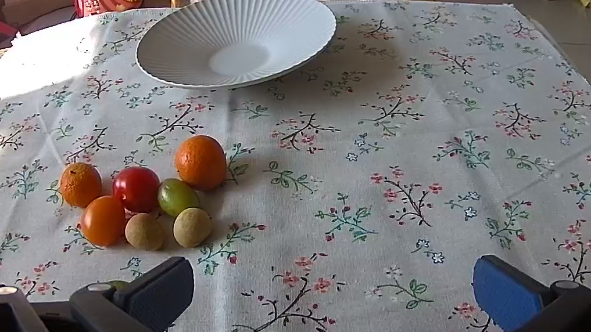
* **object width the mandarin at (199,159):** 1.5 inches
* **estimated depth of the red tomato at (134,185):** 11.4 inches
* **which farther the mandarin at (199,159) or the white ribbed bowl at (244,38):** the white ribbed bowl
